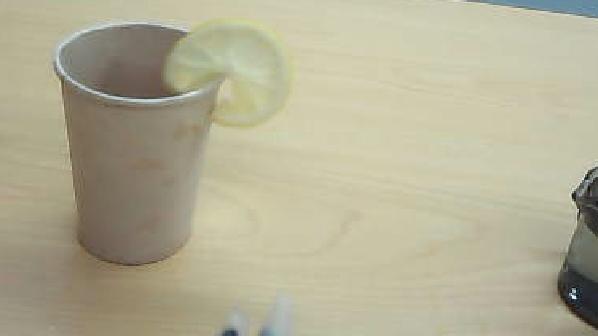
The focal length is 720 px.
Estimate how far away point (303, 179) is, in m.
0.413
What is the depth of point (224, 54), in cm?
30.6
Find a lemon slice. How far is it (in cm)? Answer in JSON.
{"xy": [235, 51], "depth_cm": 30.6}
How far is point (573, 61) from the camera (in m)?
0.630
